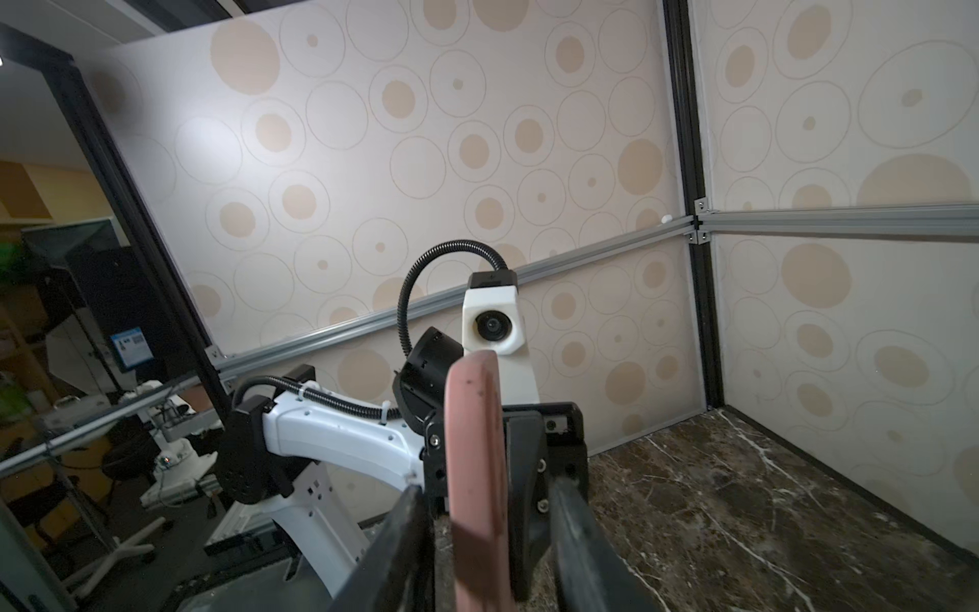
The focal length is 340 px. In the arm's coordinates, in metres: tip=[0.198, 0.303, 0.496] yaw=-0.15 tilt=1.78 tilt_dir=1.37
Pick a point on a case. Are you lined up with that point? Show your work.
Case: at (477, 450)
Going straight down, the gripper lands at: (485, 498)
Offset right in the picture ≈ 0.001 m
Offset up in the picture ≈ -0.001 m
Picture right, in the arm's axes = (cos(yaw), sin(yaw)) = (cos(-0.15), sin(-0.15)) = (0.989, -0.149)
Picture up, in the arm's axes = (-sin(yaw), cos(yaw)) = (0.149, 0.989)
Move = offset right × picture right + offset up × picture up = 0.001 × (0.989, -0.149) + (-0.001) × (0.149, 0.989) = (0.001, -0.001) m
Goal = tip + move = (0.198, 0.303) + (0.001, -0.001) = (0.199, 0.302) m
Length of the move = √(0.001² + (-0.001)²) = 0.001 m
Lined up (within 0.02 m)? 0.001 < 0.02, so yes
